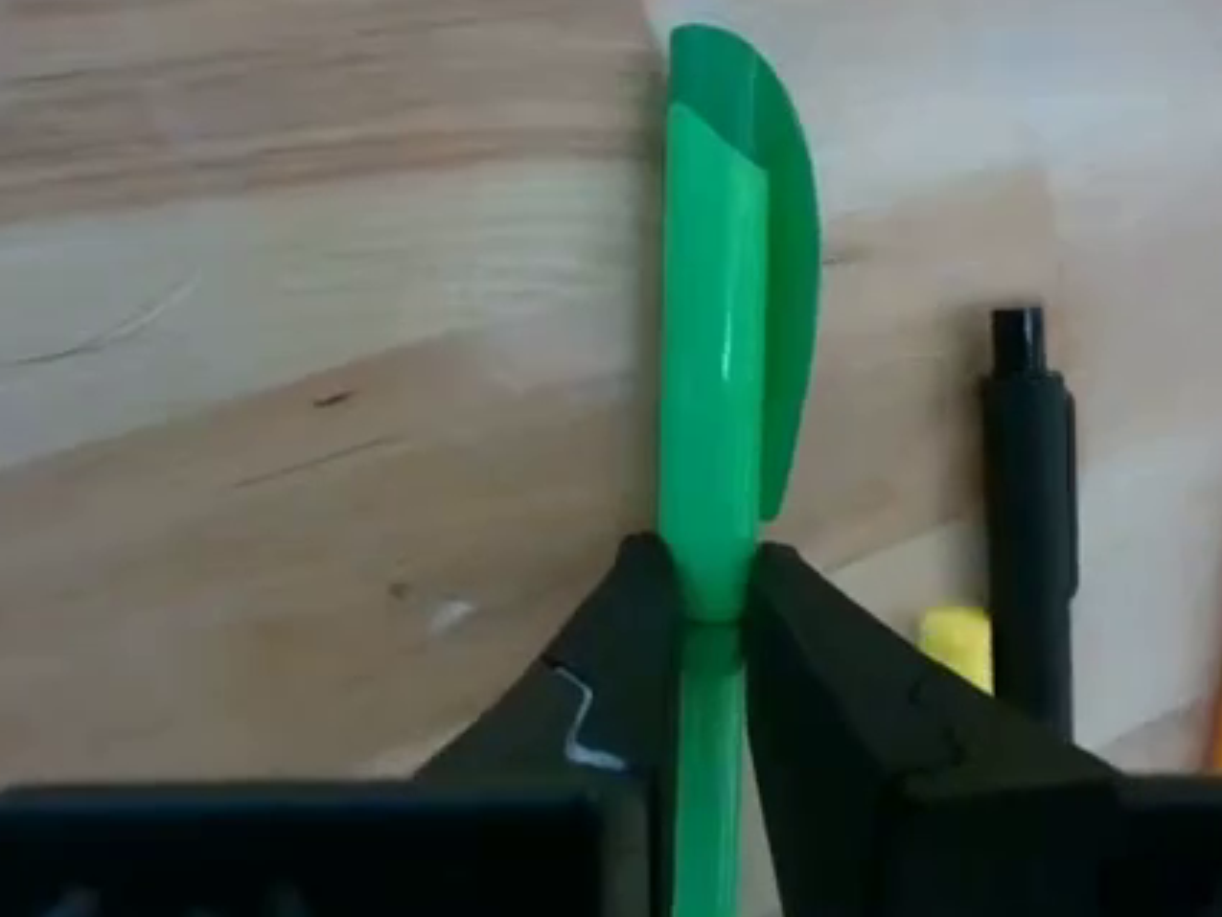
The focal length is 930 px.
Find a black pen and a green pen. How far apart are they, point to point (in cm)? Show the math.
Black pen: at (1027, 401), depth: about 9.6 cm
Green pen: at (740, 291), depth: about 8.4 cm
Offset across the image: about 3.3 cm
Depth offset = 9.6 - 8.4 = 1.2 cm
Straight-line distance = sqrt(offset across the image^2 + depth offset^2) = sqrt(3.3^2 + 1.2^2) = 3.5 cm
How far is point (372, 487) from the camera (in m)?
0.084
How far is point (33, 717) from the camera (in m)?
0.081
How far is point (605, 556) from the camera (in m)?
0.091
